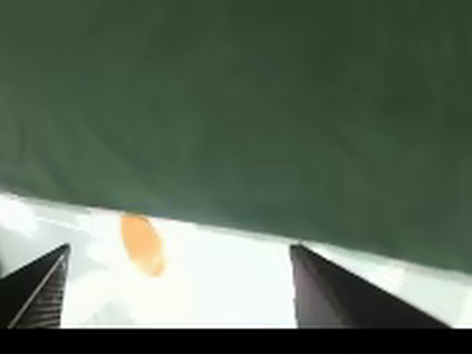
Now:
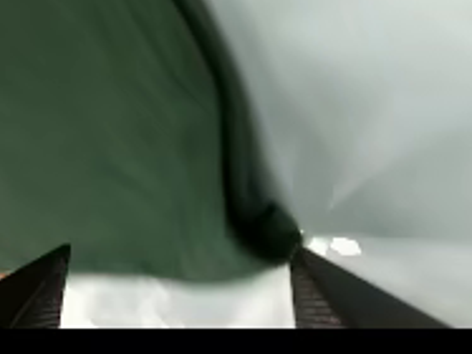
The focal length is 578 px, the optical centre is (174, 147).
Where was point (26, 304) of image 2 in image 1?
on the gripper
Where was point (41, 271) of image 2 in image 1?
on the gripper
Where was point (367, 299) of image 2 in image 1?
on the gripper
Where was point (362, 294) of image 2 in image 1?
on the gripper
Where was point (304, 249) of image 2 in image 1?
on the gripper
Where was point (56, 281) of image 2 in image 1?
on the gripper
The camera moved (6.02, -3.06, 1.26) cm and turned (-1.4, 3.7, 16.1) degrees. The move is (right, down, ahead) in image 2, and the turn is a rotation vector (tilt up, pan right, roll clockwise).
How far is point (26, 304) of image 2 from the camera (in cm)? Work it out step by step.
In image 1: it moves with the camera, so can't triangulate
Estimated depth ~ 15.1 cm
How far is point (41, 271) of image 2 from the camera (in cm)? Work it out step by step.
In image 1: it moves with the camera, so can't triangulate
Estimated depth ~ 16.7 cm
